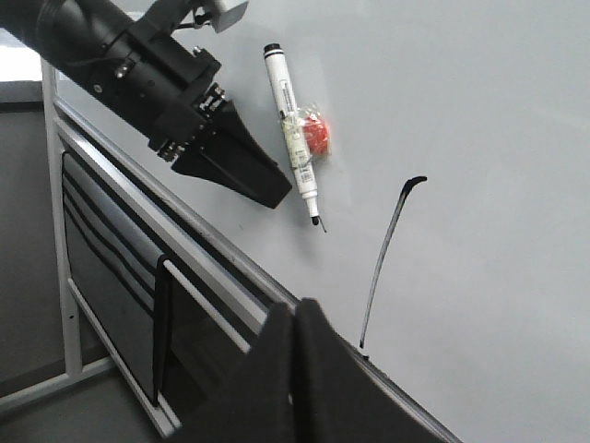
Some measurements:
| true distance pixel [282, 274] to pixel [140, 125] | 18 centimeters |
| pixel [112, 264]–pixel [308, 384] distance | 74 centimeters |
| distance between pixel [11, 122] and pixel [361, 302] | 79 centimeters |
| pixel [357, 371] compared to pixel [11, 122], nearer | pixel [357, 371] |
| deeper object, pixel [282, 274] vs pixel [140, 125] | pixel [282, 274] |
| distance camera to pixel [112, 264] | 74 centimeters |
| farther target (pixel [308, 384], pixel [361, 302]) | pixel [361, 302] |
